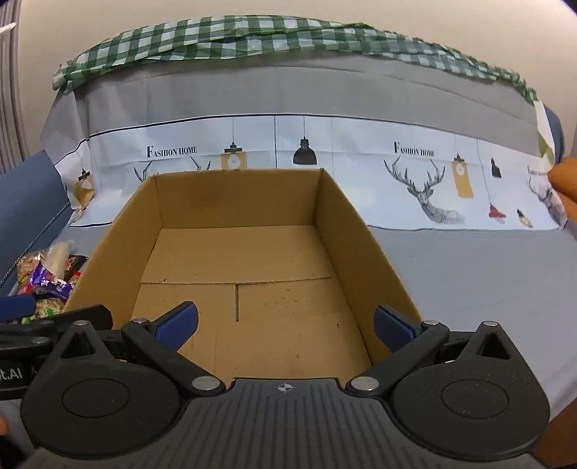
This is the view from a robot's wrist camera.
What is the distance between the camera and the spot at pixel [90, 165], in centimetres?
~53 centimetres.
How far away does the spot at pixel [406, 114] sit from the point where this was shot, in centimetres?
~60 centimetres.
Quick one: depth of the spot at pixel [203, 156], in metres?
~0.59 metres.
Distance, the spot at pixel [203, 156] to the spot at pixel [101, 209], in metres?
~0.27 metres.
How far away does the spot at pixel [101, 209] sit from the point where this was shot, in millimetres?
~512 millimetres.
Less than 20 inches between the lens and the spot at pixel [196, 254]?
Yes.
